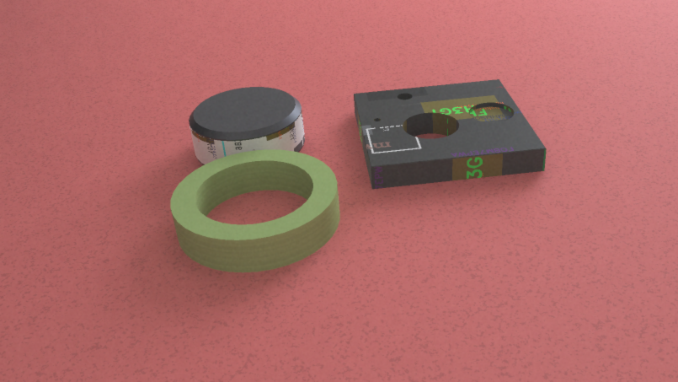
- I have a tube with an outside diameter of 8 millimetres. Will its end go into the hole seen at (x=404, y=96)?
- Yes.
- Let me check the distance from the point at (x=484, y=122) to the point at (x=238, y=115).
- 183 millimetres.
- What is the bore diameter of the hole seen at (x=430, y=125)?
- 42 millimetres.
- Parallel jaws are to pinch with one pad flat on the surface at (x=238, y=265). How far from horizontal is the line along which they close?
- 0 degrees.
